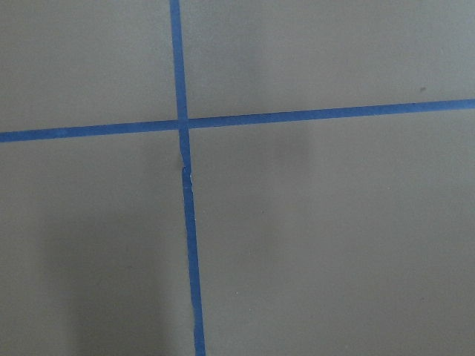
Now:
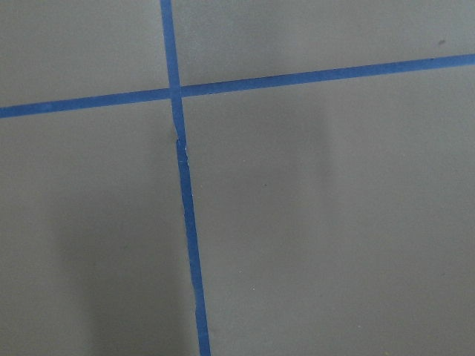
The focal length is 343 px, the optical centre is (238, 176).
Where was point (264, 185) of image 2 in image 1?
[262, 212]
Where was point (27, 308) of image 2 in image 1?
[32, 324]
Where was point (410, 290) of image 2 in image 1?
[393, 313]
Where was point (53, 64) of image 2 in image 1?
[70, 93]
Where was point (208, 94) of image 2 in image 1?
[213, 127]
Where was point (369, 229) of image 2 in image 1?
[356, 255]
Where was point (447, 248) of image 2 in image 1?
[426, 274]
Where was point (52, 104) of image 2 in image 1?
[67, 131]
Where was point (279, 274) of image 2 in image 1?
[273, 296]
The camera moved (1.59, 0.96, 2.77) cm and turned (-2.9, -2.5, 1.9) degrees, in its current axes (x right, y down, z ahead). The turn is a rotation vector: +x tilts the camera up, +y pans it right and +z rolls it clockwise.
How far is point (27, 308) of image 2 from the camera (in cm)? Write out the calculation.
Match in image 1: (32, 324)
Lens distortion: small
With the camera's turn undone = (32, 324) rotated by (2.9, 2.5, -1.9) degrees = (60, 307)
Shift in x = 60 - 27 = 33 px
Pixels from centre = 60 - 238 = -178 px
Depth = (focal length * move right - pixels from centre * move ahead) / shift = (343 * 1.59 - (-178) * 2.77) / 33 = (545.37 - (-493.06)) / 33 = 1038.43 / 33 = 31.5 cm
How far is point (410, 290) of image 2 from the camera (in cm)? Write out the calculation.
Match in image 1: (393, 313)
Lens distortion: small
With the camera's turn undone = (393, 313) rotated by (2.9, 2.5, -1.9) degrees = (413, 290)
Shift in x = 413 - 410 = 3 px, too small to triangulate
Depth ~ 33.0 cm
